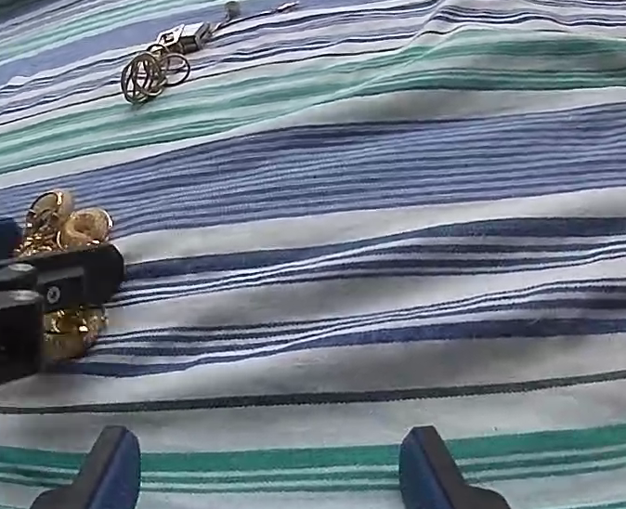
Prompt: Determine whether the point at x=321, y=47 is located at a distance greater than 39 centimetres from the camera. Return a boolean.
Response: false

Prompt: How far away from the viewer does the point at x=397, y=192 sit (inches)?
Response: approx. 7.4 inches

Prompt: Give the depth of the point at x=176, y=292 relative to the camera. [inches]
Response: approx. 6.8 inches

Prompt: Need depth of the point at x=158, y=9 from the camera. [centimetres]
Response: approx. 40.8 centimetres

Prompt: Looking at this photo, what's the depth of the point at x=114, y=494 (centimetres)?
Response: approx. 9.5 centimetres

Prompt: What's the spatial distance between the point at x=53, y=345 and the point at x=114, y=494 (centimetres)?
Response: approx. 7.8 centimetres

